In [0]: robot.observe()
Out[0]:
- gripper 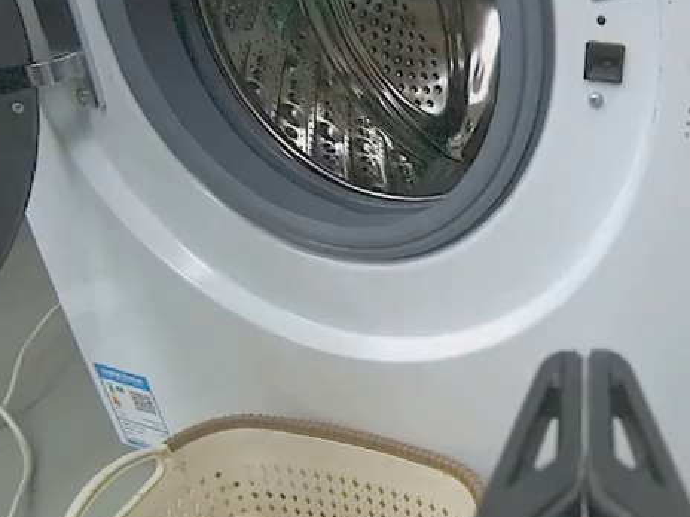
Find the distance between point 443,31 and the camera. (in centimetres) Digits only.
83.2
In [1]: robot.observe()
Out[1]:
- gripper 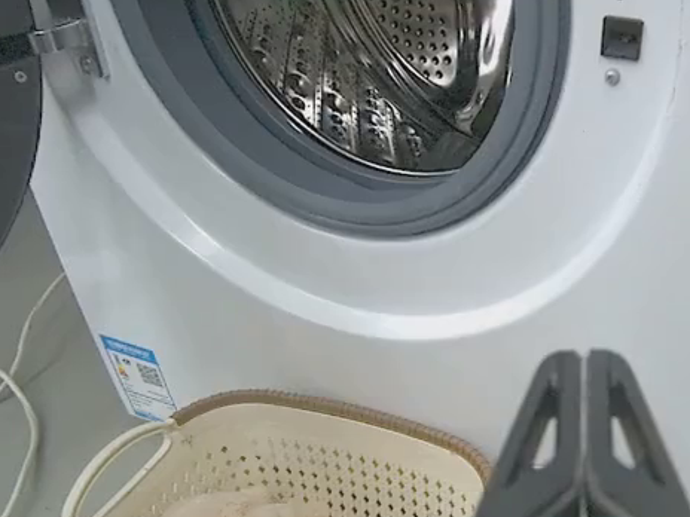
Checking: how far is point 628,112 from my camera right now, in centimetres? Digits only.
40.3
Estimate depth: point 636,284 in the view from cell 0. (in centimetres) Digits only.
43.0
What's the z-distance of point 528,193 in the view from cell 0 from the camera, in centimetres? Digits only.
46.7
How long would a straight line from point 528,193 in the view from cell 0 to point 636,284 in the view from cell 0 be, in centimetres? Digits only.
9.1
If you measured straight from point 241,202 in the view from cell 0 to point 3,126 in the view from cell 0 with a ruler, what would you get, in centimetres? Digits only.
16.4
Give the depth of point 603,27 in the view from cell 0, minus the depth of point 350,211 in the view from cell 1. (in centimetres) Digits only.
-17.5
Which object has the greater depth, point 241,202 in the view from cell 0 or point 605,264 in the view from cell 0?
point 241,202 in the view from cell 0
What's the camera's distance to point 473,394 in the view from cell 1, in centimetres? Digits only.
56.4
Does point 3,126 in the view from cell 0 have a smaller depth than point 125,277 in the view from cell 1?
Yes
